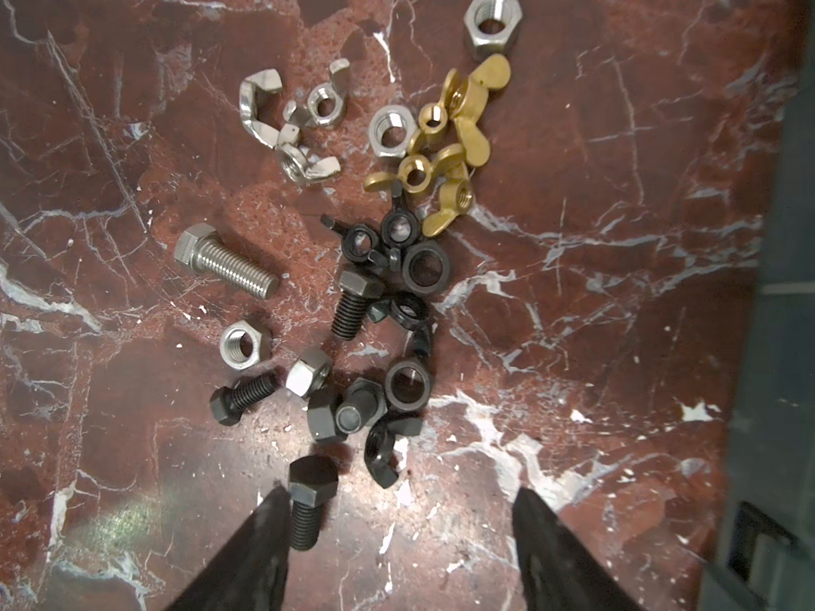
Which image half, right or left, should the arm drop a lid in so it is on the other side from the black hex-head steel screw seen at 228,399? Right
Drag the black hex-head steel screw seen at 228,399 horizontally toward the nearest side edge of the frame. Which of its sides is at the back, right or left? Right
